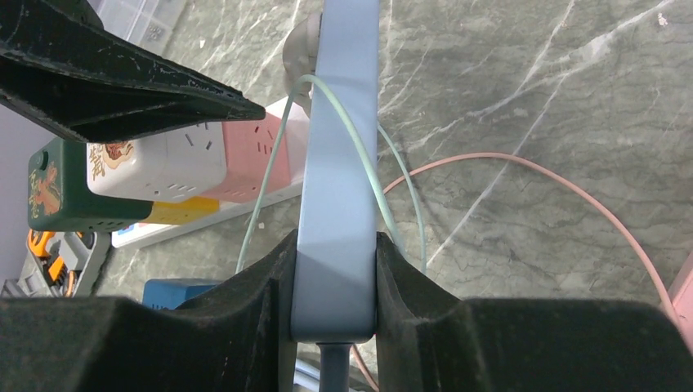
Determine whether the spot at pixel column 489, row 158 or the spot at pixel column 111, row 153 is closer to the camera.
The spot at pixel column 111, row 153
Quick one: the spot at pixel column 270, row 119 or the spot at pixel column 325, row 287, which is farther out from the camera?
The spot at pixel column 270, row 119
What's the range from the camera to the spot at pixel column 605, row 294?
188 mm
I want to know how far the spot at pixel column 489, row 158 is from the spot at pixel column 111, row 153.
226 mm
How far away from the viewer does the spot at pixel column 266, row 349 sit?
87 mm
